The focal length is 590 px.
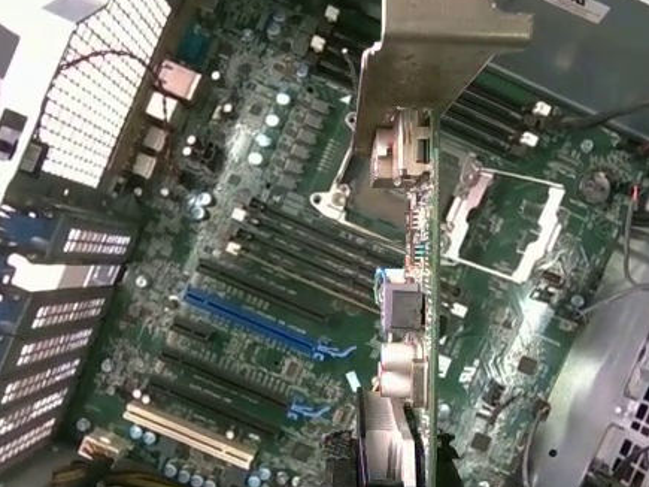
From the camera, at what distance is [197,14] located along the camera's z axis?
0.375 metres

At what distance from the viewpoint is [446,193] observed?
377 mm

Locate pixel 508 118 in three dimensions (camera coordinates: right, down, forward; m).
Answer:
(0.118, -0.079, 0.376)

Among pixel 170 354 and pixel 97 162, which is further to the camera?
pixel 170 354

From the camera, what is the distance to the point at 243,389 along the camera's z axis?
37.5 centimetres

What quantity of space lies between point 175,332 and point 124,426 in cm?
7.0

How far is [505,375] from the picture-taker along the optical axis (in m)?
0.372

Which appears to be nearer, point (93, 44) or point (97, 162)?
point (93, 44)

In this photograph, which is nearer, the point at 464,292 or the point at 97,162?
the point at 97,162

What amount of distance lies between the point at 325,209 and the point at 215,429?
0.158 metres

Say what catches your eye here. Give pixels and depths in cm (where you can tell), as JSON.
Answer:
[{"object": "gpu", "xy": [419, 308]}, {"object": "green motherboard", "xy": [254, 263], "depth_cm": 37.7}, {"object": "CPU socket", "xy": [506, 211], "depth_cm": 37.7}]

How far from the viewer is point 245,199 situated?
380 mm

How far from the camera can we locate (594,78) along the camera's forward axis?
331mm

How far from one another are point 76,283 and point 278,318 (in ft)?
0.395

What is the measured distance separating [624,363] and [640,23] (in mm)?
228

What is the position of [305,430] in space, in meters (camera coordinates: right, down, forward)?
(-0.012, 0.121, 0.373)

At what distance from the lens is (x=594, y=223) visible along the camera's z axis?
14.77 inches

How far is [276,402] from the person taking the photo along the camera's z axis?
37.2cm
